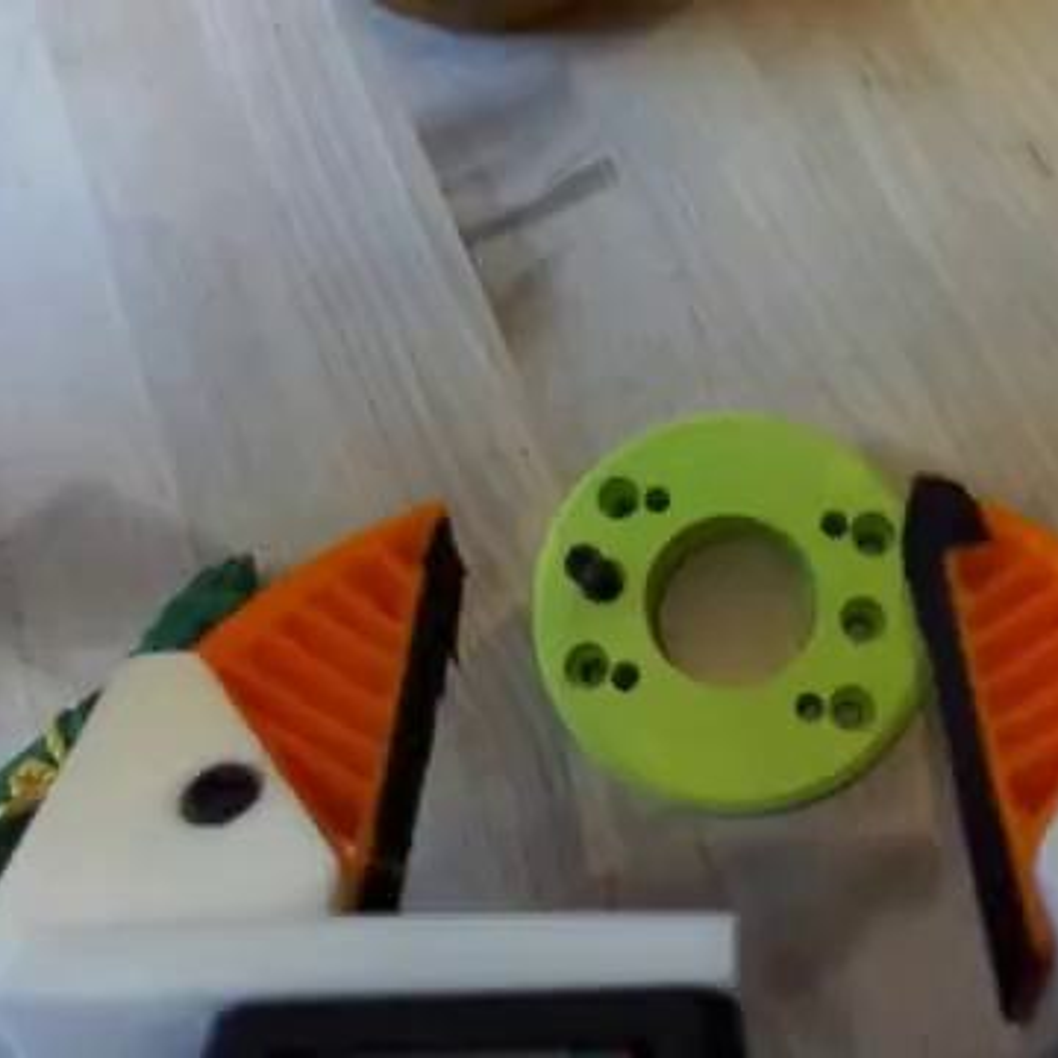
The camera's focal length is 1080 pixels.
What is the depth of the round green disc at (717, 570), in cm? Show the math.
Real size: about 9.2 cm
Endpoints: (698, 418), (748, 812)
Size in the image = sqrt((748 - 698)^2 + (812 - 418)^2) = 397 px
Distance from the camera = focal length * real size / size in the image = 1080 * 9.2 / 397 = 25.0 cm
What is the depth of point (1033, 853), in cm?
14.7
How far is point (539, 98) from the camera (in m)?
0.31
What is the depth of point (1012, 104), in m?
0.31
